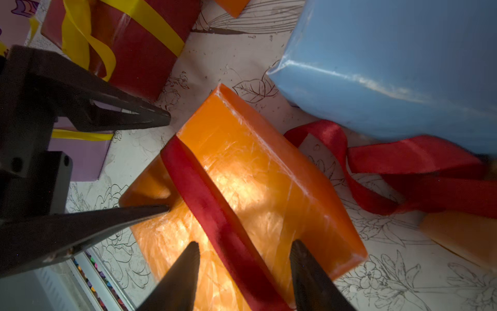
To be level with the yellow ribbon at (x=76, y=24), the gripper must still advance 0.129 metres.
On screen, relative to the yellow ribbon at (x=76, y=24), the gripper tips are lower.
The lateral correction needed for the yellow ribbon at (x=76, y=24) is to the left.
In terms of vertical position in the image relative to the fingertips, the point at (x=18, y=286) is further down.
